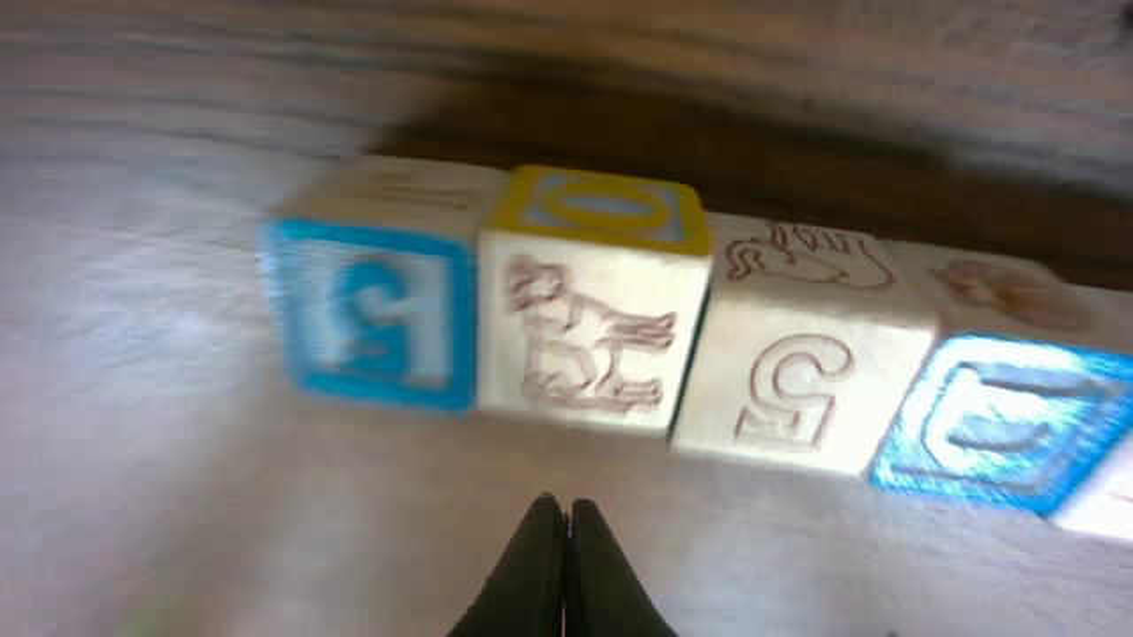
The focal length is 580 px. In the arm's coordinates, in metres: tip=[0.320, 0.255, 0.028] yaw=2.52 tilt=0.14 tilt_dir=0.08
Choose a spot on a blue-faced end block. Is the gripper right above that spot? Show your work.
Blue-faced end block: at (1017, 409)
Going straight down, the gripper lands at: (579, 401)
Error right in the picture ≈ 0.061 m
Error up in the picture ≈ 0.029 m
Picture right, in the arm's axes = (cos(yaw), sin(yaw)) = (cos(2.52), sin(2.52)) = (-0.813, 0.582)
Picture up, in the arm's axes = (-sin(yaw), cos(yaw)) = (-0.582, -0.813)
Move = error right * picture right + error up * picture up = 0.061 * (-0.813, 0.582) + 0.029 * (-0.582, -0.813) = (-0.066, 0.012) m
New position = tip + move = (0.320, 0.255) + (-0.066, 0.012) = (0.254, 0.267) m
Distance to move = sqrt((-0.066)^2 + 0.012^2) = 0.067 m
Lined up (within 0.02 m)? 0.067 >= 0.02, so no
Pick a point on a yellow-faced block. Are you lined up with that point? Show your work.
Yellow-faced block: at (595, 259)
Going straight down, the gripper lands at: (579, 401)
Error right in the picture ≈ 0.004 m
Error up in the picture ≈ 0.049 m
Picture right, in the arm's axes = (cos(yaw), sin(yaw)) = (cos(2.52), sin(2.52)) = (-0.813, 0.582)
Picture up, in the arm's axes = (-sin(yaw), cos(yaw)) = (-0.582, -0.813)
Move = error right * picture right + error up * picture up = 0.004 * (-0.813, 0.582) + 0.049 * (-0.582, -0.813) = (-0.032, -0.038) m
New position = tip + move = (0.320, 0.255) + (-0.032, -0.038) = (0.288, 0.217) m
Distance to move = sqrt((-0.032)^2 + (-0.038)^2) = 0.050 m
Lined up (within 0.02 m)? 0.050 >= 0.02, so no
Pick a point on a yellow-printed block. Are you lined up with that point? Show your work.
Yellow-printed block: at (563, 204)
Going straight down, the gripper lands at: (579, 401)
Error right in the picture ≈ -0.001 m
Error up in the picture ≈ 0.051 m
Picture right, in the arm's axes = (cos(yaw), sin(yaw)) = (cos(2.52), sin(2.52)) = (-0.813, 0.582)
Picture up, in the arm's axes = (-sin(yaw), cos(yaw)) = (-0.582, -0.813)
Move = error right * picture right + error up * picture up = -0.001 * (-0.813, 0.582) + 0.051 * (-0.582, -0.813) = (-0.029, -0.042) m
New position = tip + move = (0.320, 0.255) + (-0.029, -0.042) = (0.291, 0.213) m
Distance to move = sqrt((-0.029)^2 + (-0.042)^2) = 0.051 m
Lined up (within 0.02 m)? 0.051 >= 0.02, so no
